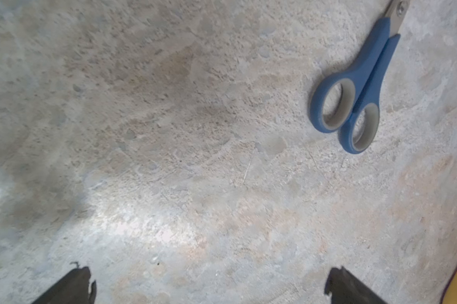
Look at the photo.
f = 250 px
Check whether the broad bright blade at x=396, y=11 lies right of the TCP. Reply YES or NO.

YES

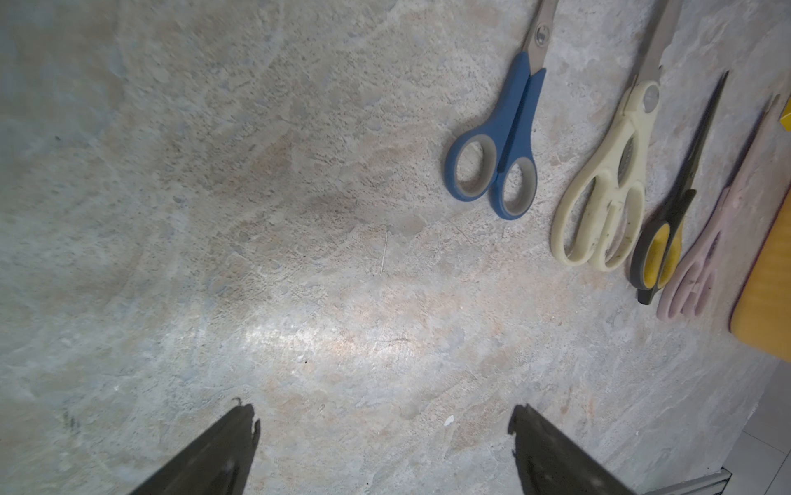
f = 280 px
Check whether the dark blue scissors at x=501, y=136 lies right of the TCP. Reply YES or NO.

YES

